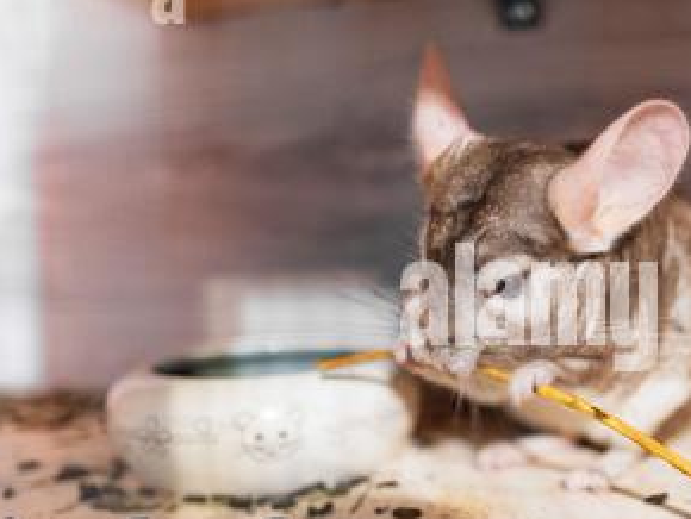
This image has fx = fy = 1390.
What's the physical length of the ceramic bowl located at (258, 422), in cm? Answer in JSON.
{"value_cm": 10.9}
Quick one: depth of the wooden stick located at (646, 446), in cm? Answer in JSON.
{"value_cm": 45.5}
